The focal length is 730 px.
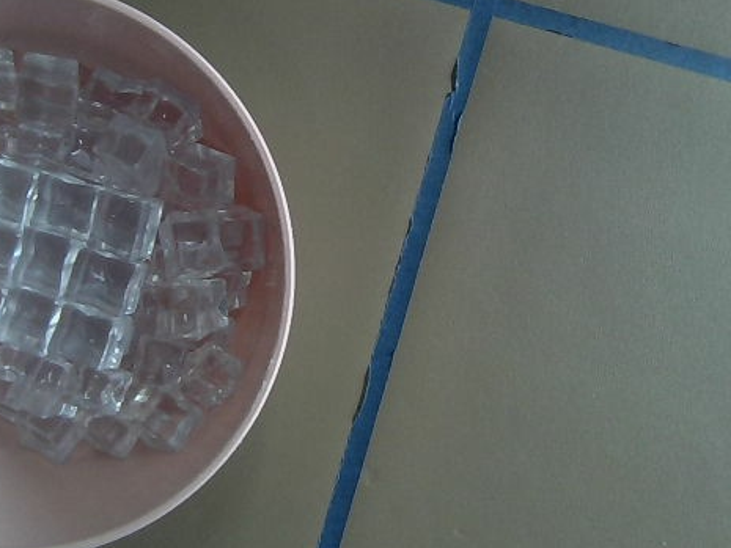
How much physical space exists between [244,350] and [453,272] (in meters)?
0.106

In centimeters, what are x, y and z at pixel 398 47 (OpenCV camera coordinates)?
(1.5, -10.5, 33.7)

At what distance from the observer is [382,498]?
0.346m

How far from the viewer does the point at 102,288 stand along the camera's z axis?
28.7 centimetres

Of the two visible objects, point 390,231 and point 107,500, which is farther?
point 390,231

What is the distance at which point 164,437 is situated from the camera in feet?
0.975

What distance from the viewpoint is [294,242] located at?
34.0 cm

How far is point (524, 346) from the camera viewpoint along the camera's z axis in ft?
1.131

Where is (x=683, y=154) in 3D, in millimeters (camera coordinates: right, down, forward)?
(147, -55, 343)

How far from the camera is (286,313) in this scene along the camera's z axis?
25.1 centimetres

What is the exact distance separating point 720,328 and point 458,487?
14.3cm

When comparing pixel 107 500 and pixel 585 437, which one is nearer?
pixel 107 500

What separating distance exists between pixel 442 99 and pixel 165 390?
0.590 feet

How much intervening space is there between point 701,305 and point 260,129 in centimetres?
22.2

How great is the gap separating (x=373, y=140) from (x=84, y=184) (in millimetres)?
131

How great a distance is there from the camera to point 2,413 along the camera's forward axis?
0.303m

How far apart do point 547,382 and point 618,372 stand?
3.3 cm

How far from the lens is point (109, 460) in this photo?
301 mm

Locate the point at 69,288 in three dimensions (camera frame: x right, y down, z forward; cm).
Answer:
(-11.9, 0.6, 28.7)

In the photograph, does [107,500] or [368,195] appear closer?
[107,500]

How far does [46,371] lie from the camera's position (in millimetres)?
292
